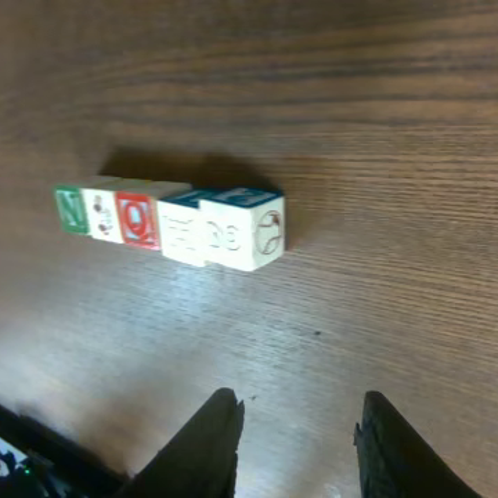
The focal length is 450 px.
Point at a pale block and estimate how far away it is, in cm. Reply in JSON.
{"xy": [242, 213], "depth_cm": 19.8}
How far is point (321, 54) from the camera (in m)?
0.188
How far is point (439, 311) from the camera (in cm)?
19.4
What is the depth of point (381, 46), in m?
0.173
